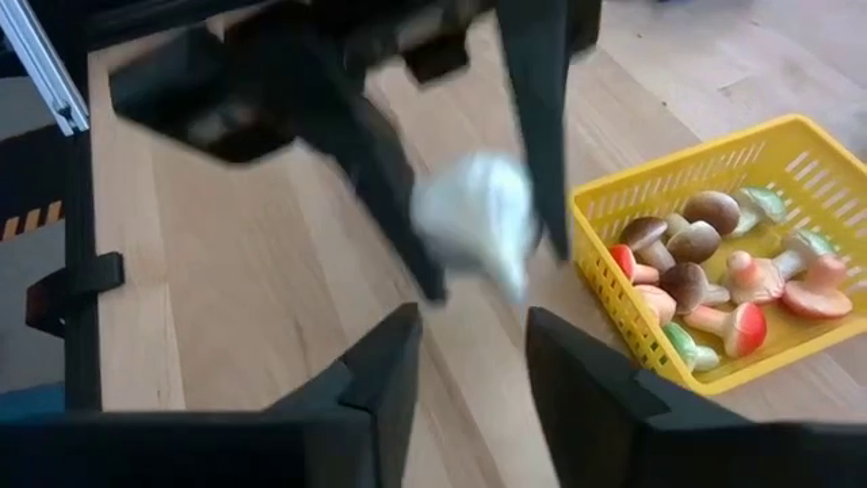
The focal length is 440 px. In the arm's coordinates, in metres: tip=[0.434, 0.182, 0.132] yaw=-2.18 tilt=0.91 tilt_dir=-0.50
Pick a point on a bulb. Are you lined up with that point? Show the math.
Bulb: at (473, 216)
Where the gripper would land, going straight down: (492, 420)
Error right in the image: about 0.000 m
Error up in the image: about 0.024 m
Image right, in the arm's axes = (cos(yaw), sin(yaw)) = (cos(-2.18), sin(-2.18)) = (-0.572, -0.820)
Image up, in the arm's axes = (-sin(yaw), cos(yaw)) = (0.820, -0.572)
Move = error right * image right + error up * image up = 0.000 * (-0.572, -0.820) + 0.024 * (0.820, -0.572) = (0.020, -0.014) m
Goal = tip + move = (0.434, 0.182) + (0.020, -0.014) = (0.454, 0.168) m
Distance to move = sqrt(0.020^2 + (-0.014)^2) = 0.024 m
Lined up (within 0.02 m)? 0.024 >= 0.02, so no
